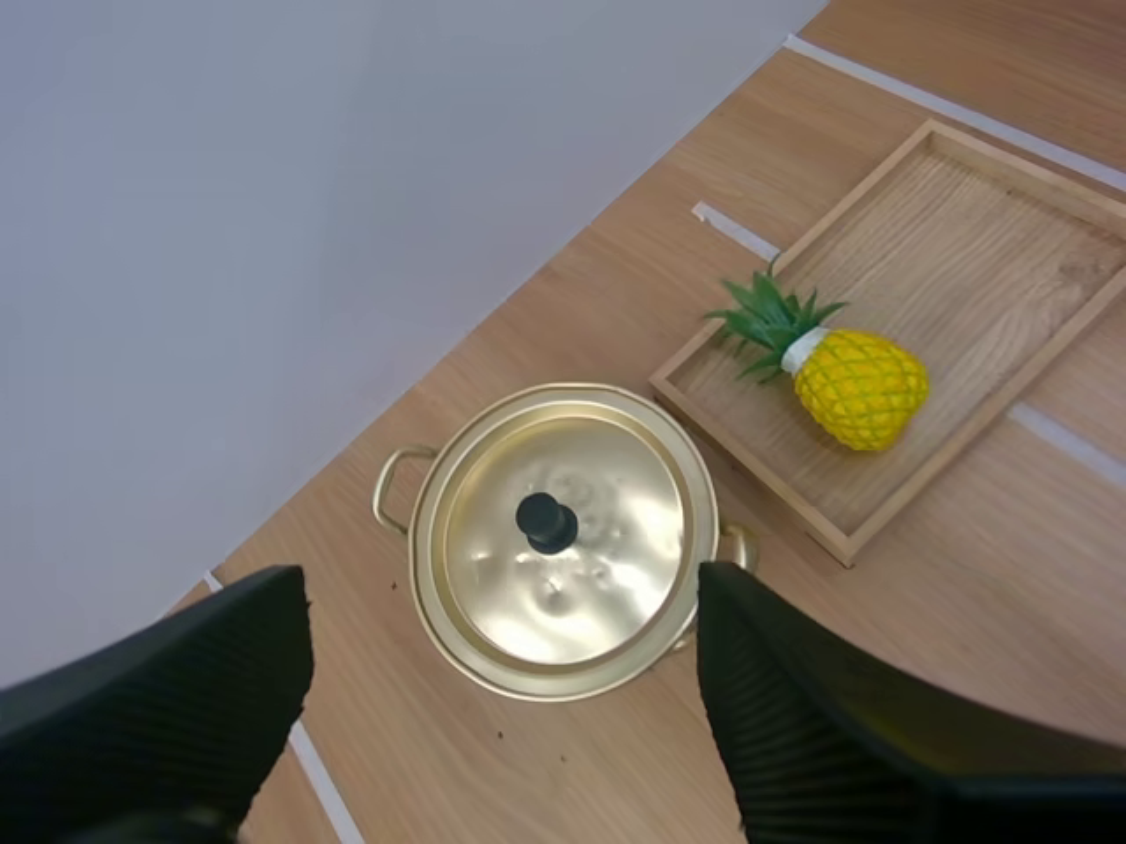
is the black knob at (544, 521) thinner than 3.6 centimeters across Yes.
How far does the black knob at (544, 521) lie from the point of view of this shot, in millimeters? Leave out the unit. 337
